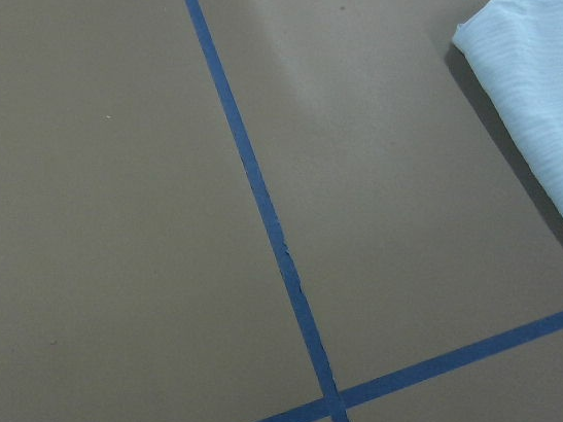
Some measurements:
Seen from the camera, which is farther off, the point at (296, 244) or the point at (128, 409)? The point at (296, 244)
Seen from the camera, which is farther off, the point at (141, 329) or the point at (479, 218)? The point at (479, 218)
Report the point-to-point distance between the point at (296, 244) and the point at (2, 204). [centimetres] 19.1 centimetres
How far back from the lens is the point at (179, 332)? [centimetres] 28.1 centimetres
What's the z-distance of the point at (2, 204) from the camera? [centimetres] 30.1 centimetres
